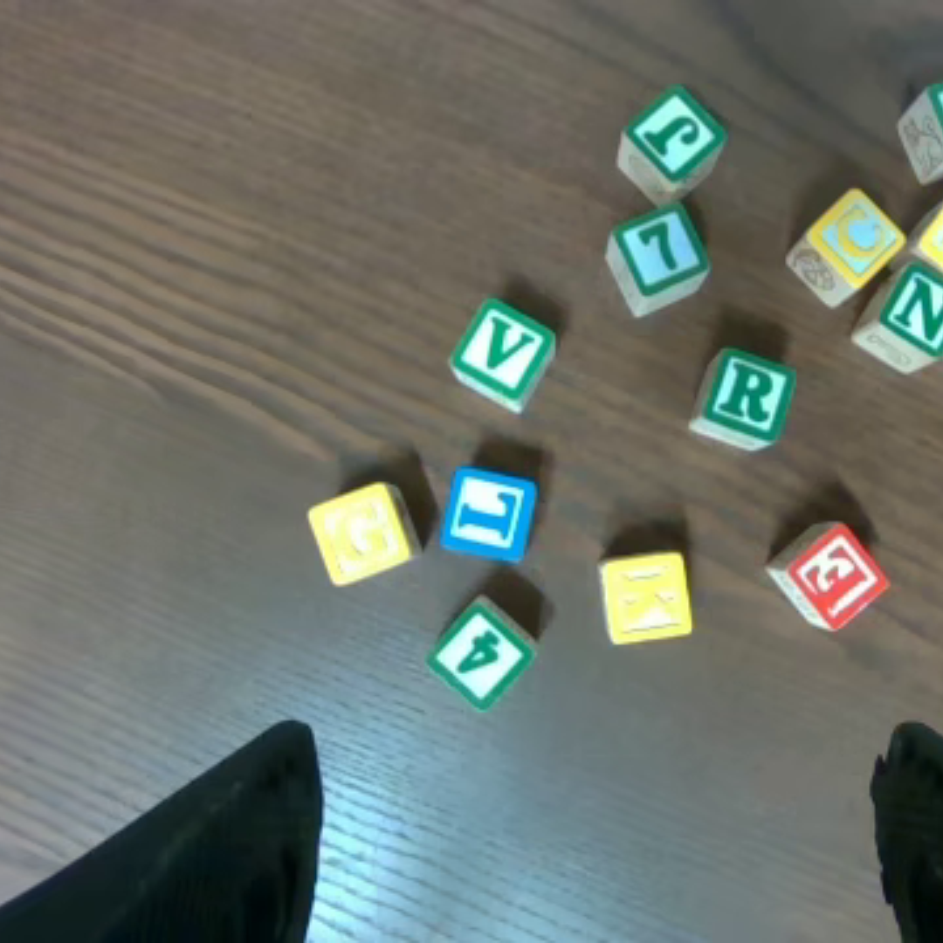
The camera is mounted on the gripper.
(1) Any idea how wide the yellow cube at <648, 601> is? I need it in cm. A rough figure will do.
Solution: ~3 centimeters.
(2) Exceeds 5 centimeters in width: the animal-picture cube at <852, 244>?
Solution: No.
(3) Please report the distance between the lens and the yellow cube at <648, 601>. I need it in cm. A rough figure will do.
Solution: ~31 centimeters.
